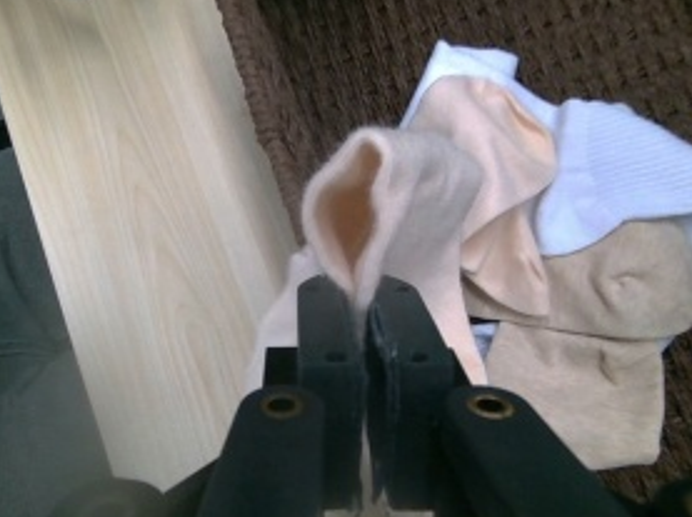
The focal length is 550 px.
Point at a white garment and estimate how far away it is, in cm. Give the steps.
Position in the image: (638, 176)
Edge pixels: (561, 253), (626, 107)
Span in the image = √((626 - 561)² + (253 - 107)²) = 160 px
True span ≈ 8.5 cm
Distance from the camera = focal length × true span / span in the image = 550 × 8.5 / 160 = 29.2 cm
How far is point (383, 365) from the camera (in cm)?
8.4
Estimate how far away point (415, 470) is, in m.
0.080
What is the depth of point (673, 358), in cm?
27.7
